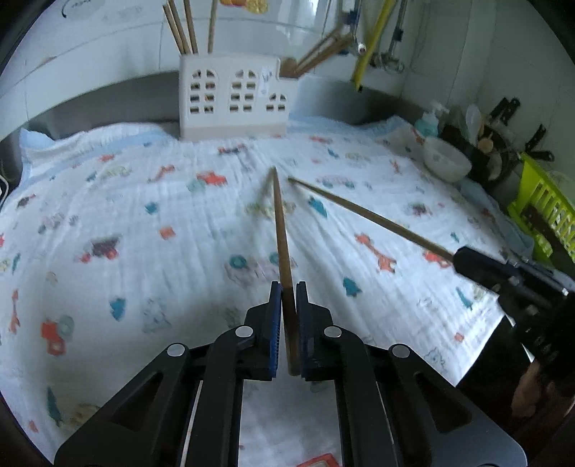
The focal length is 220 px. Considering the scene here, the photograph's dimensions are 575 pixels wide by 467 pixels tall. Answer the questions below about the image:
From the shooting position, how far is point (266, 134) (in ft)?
1.178

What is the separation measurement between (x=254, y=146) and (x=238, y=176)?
0.090 m

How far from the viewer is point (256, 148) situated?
0.311 meters

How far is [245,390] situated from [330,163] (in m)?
0.304

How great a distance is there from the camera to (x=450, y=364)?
0.402 feet

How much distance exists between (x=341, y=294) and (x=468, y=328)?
5.67 inches

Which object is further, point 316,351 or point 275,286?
point 275,286

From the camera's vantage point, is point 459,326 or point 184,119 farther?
point 184,119

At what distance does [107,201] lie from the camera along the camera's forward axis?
0.611 ft

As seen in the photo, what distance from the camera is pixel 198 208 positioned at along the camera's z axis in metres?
0.202

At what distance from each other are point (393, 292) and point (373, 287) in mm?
21

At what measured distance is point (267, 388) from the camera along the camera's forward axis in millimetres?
108

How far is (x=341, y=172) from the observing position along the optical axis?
30.2 centimetres

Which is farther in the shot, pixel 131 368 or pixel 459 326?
pixel 459 326

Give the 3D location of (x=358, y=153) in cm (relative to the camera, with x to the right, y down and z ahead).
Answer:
(12.5, -14.4, 37.1)

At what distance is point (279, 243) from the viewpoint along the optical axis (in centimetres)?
15.4

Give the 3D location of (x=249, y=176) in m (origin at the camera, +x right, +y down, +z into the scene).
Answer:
(-0.047, -0.065, 0.253)

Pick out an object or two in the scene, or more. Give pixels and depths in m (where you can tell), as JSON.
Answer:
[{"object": "desk", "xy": [413, 320], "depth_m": 0.153}, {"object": "lime-green rack", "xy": [546, 208]}, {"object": "wooden chopstick", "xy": [281, 230], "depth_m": 0.163}, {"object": "teal bottle", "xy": [427, 121], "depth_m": 0.429}, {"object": "white utensil holder", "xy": [234, 100], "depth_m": 0.287}, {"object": "white bowl", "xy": [446, 161], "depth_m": 0.349}]
